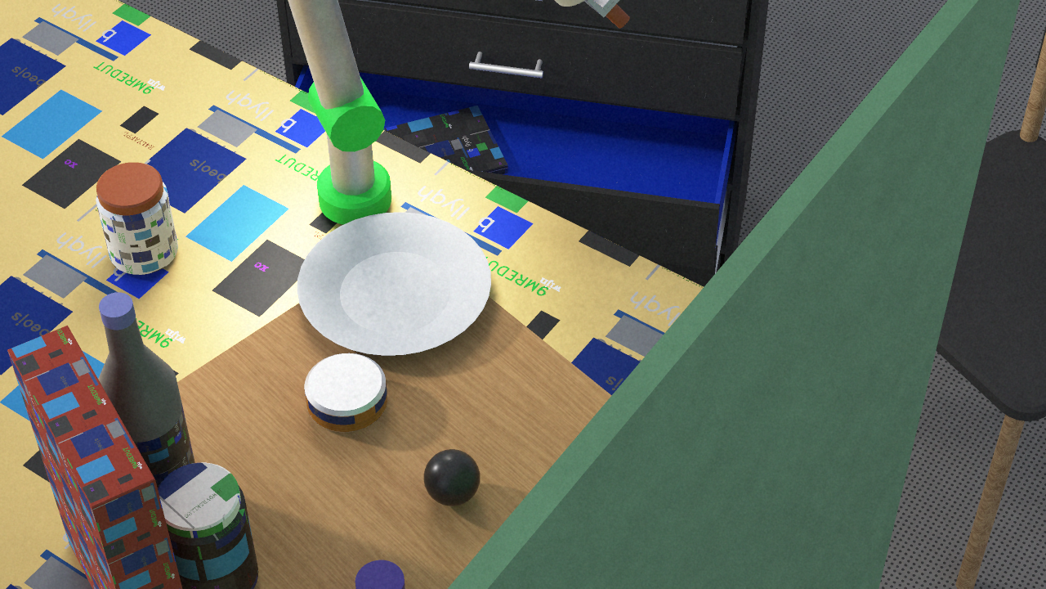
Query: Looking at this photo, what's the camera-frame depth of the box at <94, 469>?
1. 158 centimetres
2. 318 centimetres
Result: 1. 158 centimetres
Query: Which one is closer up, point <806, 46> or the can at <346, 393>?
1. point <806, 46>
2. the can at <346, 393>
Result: 2. the can at <346, 393>
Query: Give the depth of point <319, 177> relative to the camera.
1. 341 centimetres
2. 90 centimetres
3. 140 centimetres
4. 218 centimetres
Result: 4. 218 centimetres
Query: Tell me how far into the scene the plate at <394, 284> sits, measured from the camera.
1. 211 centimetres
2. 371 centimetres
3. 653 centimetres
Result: 1. 211 centimetres
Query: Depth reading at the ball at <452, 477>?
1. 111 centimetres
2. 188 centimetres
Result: 2. 188 centimetres
